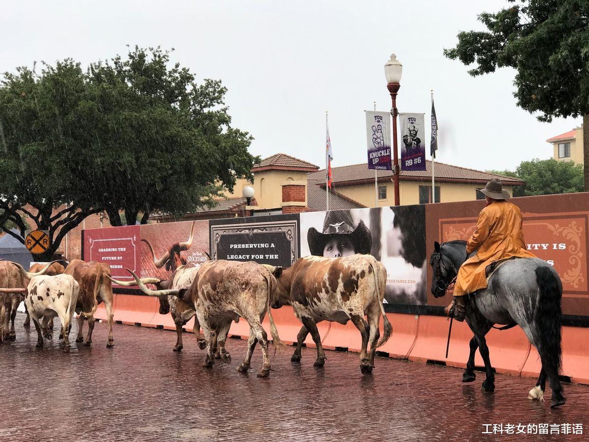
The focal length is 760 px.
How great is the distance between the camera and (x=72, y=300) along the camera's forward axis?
1513 cm

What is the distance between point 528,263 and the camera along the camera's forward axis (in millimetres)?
9156

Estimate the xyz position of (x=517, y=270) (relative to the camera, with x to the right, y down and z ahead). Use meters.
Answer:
(2.70, 0.60, 9.19)

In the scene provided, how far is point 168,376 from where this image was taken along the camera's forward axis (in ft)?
37.9

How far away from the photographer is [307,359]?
43.6ft

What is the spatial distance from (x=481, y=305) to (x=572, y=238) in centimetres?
204

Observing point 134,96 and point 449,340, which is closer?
point 449,340

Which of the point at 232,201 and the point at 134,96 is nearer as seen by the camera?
the point at 134,96

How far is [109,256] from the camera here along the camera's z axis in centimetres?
2406

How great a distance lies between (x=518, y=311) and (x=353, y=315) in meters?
3.11

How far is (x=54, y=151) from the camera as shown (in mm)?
36688

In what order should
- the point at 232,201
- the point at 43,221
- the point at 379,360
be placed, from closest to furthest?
1. the point at 379,360
2. the point at 43,221
3. the point at 232,201

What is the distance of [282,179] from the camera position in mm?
58375

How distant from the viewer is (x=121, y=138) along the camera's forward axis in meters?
37.0

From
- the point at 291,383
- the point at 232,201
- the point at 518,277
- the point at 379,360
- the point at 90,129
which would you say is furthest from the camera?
the point at 232,201

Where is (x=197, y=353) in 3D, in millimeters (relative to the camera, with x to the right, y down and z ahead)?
(-1865, 2532, 14500)

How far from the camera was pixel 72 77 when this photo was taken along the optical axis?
36875mm

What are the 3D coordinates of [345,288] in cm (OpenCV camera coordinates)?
(78, 103, 1170)

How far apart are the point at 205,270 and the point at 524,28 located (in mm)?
17021

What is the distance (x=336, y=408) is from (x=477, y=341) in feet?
7.76

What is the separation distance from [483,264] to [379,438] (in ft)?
10.6

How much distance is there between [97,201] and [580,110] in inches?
1005

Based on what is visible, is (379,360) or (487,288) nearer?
(487,288)
